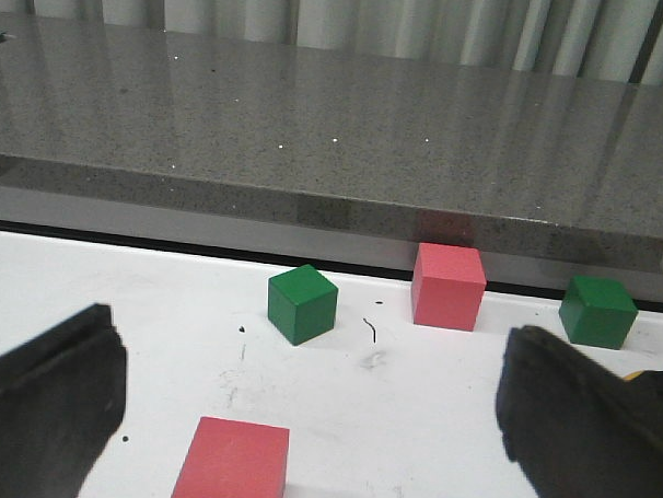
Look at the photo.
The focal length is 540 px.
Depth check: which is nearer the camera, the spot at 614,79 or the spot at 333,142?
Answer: Between the spot at 614,79 and the spot at 333,142, the one more in the foreground is the spot at 333,142.
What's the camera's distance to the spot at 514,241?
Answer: From where the picture was taken, the spot at 514,241 is about 0.563 metres away.
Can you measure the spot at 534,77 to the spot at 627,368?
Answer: distance from the spot at 534,77 to the spot at 627,368 is roughly 0.691 metres
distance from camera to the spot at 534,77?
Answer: The distance from the camera to the spot at 534,77 comes out to 1.035 metres.
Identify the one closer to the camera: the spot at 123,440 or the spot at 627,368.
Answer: In the comparison between the spot at 123,440 and the spot at 627,368, the closer to the camera is the spot at 123,440.
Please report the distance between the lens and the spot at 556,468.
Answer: The scene depth at the spot at 556,468 is 0.088 metres.
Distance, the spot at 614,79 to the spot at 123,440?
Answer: The 3D distance between the spot at 614,79 and the spot at 123,440 comes to 1.103 metres.
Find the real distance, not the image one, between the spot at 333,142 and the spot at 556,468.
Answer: Between the spot at 333,142 and the spot at 556,468, the distance is 0.614 metres.
